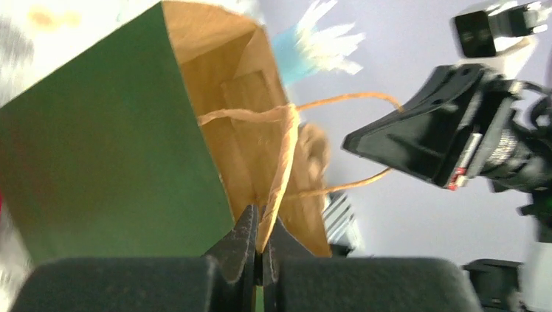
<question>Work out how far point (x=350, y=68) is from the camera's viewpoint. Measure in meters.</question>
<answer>0.814</answer>
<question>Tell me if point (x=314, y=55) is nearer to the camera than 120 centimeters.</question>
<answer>yes</answer>
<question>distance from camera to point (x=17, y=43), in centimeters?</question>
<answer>40.5</answer>
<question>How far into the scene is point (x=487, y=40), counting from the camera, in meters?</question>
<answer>0.274</answer>
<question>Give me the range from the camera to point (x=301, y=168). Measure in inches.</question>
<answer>10.8</answer>
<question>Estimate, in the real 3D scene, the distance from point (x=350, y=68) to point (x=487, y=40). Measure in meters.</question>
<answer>0.554</answer>
